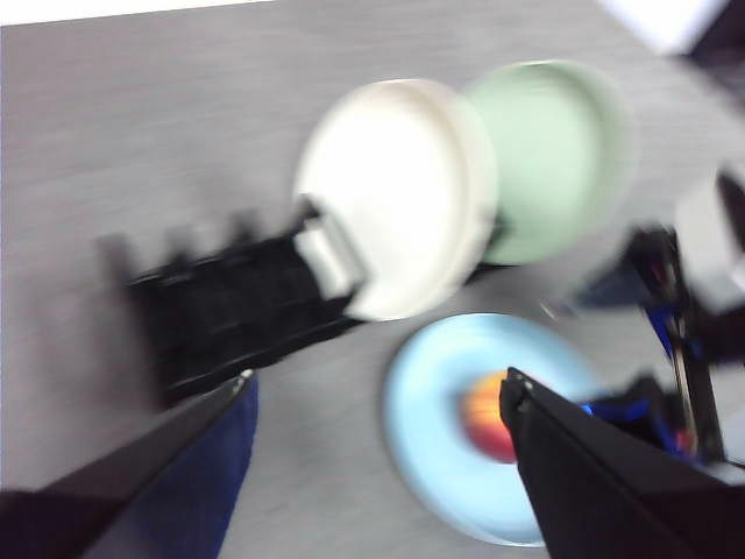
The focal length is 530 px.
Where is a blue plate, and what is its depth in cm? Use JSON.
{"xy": [425, 397], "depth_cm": 46.5}
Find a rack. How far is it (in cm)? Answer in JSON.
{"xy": [234, 308], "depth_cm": 45.7}
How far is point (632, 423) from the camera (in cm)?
33.1
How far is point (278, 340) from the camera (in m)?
0.446
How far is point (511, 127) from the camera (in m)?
0.544
